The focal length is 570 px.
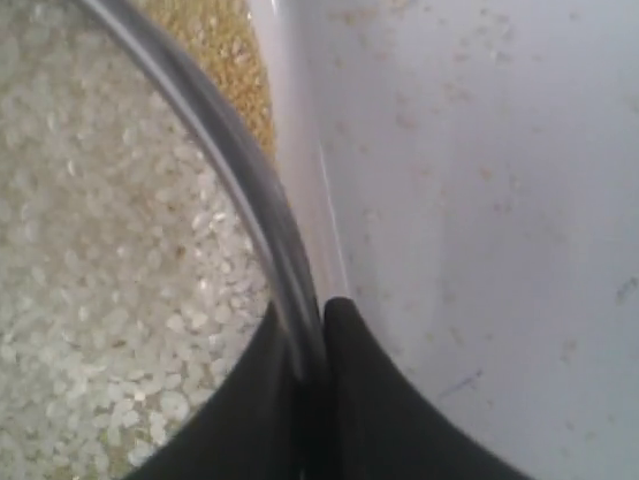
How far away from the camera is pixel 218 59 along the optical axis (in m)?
0.181

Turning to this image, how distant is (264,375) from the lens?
0.093m

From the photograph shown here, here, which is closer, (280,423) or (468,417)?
(280,423)

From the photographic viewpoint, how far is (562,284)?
0.189 meters

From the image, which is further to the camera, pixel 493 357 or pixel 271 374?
pixel 493 357

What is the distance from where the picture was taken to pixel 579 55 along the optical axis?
0.580 ft

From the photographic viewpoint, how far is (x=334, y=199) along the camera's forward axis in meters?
0.190

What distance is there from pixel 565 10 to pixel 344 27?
2.67 inches

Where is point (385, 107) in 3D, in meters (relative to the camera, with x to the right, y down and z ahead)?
(0.021, -0.043, 0.184)

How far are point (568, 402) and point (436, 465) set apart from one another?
149mm

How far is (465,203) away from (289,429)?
0.122 metres

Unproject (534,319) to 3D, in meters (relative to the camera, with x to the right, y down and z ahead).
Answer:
(0.071, 0.026, 0.192)

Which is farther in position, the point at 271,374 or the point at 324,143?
the point at 324,143

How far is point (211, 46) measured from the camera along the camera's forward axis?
18.1cm

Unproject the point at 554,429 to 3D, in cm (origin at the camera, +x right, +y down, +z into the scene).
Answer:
(7.9, 6.4, 19.7)

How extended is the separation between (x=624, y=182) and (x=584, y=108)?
0.027m

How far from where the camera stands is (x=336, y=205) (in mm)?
190

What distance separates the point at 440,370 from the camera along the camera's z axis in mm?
197

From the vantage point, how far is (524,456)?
0.653 ft

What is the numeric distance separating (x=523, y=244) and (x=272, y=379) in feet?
0.404
